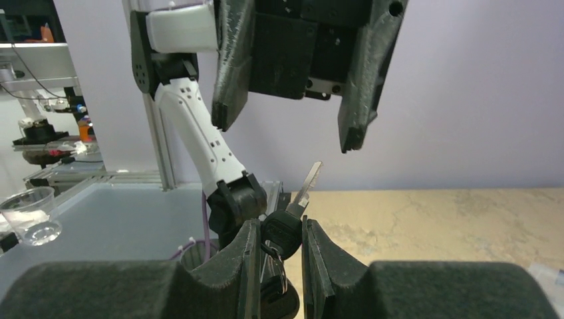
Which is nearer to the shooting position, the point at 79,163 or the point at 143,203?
the point at 143,203

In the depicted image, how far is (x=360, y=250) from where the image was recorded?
520mm

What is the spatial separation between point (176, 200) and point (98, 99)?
1.265ft

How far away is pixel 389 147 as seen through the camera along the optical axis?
2.333 ft

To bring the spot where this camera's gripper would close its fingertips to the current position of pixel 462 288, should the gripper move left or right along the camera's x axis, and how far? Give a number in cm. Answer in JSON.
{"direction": "right", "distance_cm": 2.2}

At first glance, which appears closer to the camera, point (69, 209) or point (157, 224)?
point (157, 224)

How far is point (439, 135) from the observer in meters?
0.692

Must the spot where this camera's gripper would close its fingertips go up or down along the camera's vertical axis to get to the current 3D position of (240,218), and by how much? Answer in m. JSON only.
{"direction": "down", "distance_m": 0.056}

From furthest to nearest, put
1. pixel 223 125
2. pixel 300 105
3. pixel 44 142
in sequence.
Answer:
pixel 44 142 > pixel 300 105 > pixel 223 125

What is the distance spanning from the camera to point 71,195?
755 millimetres

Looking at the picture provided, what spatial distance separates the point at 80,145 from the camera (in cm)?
122.7

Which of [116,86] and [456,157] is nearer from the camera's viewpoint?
[456,157]

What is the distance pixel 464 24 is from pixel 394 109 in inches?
8.63

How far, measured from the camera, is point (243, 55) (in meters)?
0.141

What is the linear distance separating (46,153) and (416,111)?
152.1 cm

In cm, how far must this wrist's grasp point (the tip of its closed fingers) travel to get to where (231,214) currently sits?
29.7

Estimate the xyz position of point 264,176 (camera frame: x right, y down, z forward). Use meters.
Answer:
(-0.061, 0.035, 0.772)

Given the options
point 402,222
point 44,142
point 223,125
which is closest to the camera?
point 223,125

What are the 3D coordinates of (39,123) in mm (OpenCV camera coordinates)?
(-1104, -176, 1272)

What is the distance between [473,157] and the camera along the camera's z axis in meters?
0.706

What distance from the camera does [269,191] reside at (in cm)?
73.7

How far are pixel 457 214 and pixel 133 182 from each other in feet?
2.747

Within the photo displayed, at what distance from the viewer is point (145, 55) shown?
43.7cm

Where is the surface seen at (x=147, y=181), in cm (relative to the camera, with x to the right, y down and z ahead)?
(-40.2, 5.1, 82.5)

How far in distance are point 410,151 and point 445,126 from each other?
98mm

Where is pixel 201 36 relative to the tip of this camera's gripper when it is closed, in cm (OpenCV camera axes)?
(-10.4, -18.2, 20.5)

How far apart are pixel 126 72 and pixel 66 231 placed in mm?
418
